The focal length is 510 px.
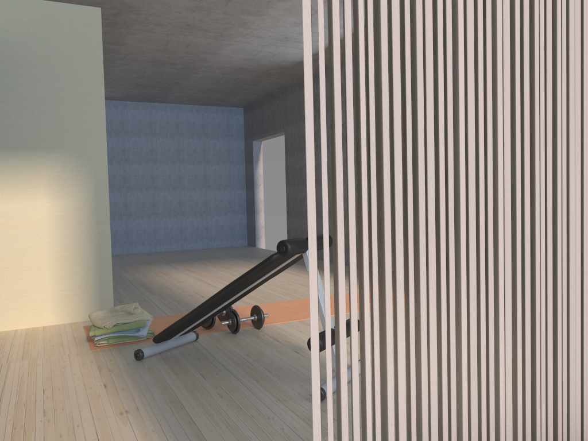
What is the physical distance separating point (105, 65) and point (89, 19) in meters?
2.90

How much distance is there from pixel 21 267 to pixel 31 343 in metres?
0.69

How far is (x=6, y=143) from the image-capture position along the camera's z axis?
3829 mm

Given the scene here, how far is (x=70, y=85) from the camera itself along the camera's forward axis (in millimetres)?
4007

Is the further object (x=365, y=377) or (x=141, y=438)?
(x=141, y=438)

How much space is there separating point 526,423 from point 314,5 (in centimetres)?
439

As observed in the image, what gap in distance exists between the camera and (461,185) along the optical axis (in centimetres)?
115

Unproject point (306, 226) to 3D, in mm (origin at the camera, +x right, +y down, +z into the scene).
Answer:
(202, 94, 7962)

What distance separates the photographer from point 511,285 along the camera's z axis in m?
1.27

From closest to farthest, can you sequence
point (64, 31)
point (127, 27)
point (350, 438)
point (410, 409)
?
point (410, 409) < point (350, 438) < point (64, 31) < point (127, 27)

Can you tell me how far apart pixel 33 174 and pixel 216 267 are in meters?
3.50

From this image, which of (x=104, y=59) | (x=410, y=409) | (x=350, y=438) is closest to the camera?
(x=410, y=409)

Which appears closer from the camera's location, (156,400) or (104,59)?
(156,400)

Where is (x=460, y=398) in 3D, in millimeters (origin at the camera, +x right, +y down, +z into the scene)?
(386, 411, 1179)

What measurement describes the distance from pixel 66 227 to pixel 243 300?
1676mm

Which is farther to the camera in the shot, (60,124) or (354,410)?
(60,124)

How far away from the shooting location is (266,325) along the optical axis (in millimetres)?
3803

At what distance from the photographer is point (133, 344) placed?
11.1 feet

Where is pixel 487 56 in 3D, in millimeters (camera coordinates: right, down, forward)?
(447, -378, 1175)

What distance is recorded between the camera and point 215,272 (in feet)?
21.8

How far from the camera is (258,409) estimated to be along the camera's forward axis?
7.55 feet

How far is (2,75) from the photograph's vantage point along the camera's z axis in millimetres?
3800

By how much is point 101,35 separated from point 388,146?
3752mm
